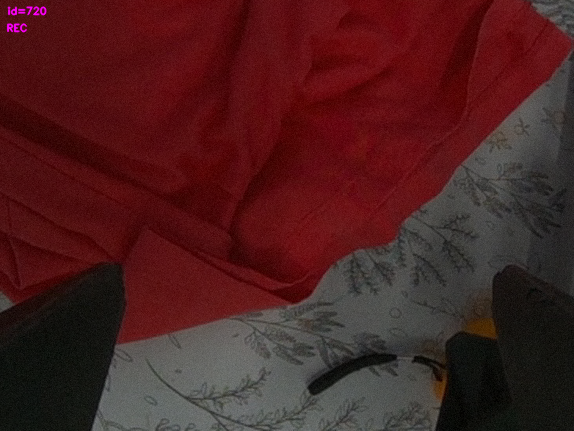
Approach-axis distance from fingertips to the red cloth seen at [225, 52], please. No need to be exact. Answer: 155 millimetres
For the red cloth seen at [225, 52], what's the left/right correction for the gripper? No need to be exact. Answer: Left 40 millimetres
